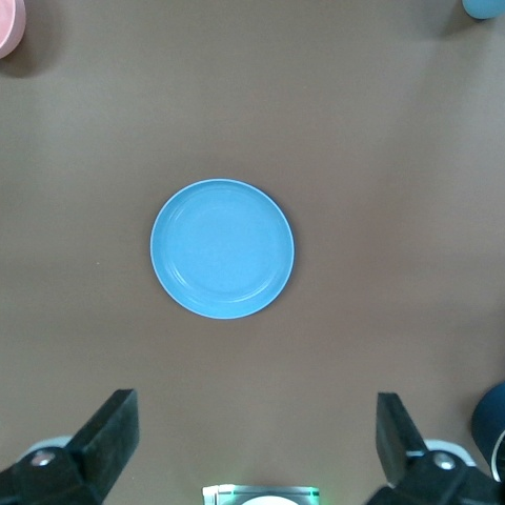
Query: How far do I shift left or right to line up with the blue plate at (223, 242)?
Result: left 7.7 cm
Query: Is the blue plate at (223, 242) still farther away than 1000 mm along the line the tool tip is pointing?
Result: no
